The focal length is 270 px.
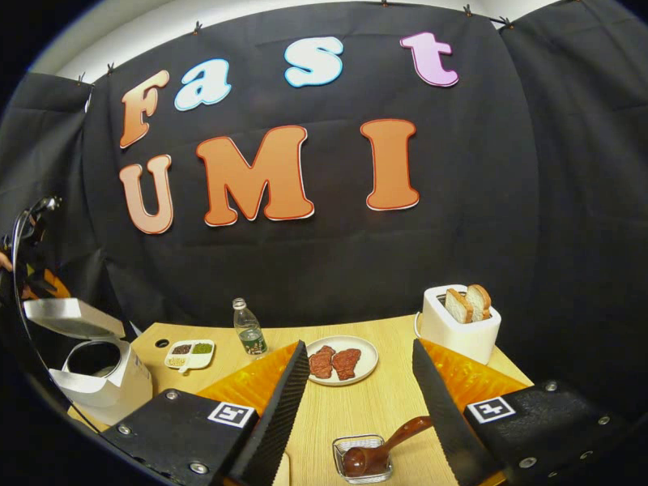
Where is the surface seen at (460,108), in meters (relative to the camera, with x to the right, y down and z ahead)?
(0.423, -0.487, 0.642)

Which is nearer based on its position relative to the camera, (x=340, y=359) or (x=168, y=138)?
(x=340, y=359)

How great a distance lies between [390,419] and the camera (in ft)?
1.224

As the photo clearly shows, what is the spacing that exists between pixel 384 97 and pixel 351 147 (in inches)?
8.33

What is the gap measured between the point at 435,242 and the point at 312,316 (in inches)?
19.41

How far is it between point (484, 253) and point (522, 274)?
0.681 ft

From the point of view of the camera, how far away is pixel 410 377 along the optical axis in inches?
19.05

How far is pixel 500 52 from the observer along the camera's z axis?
0.550m

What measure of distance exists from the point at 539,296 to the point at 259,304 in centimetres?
101.2

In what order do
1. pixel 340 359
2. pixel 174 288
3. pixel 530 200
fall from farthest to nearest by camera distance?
pixel 174 288 > pixel 530 200 > pixel 340 359

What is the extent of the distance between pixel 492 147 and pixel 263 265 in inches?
34.24

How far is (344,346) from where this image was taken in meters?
0.642

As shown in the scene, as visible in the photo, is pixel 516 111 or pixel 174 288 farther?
pixel 174 288

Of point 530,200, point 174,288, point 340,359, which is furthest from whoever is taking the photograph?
point 174,288

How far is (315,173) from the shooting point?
2.405ft

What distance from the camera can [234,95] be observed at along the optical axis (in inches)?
26.72

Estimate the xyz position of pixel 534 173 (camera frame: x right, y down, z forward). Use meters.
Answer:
(0.734, -0.271, 0.668)

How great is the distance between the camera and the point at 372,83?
64.4 centimetres

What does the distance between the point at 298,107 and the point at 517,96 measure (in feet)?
2.581

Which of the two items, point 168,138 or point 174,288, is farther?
point 174,288

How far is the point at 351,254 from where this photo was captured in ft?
2.587

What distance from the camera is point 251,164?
2.434 ft

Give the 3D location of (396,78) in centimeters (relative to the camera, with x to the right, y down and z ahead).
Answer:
(20.8, -57.3, 63.2)
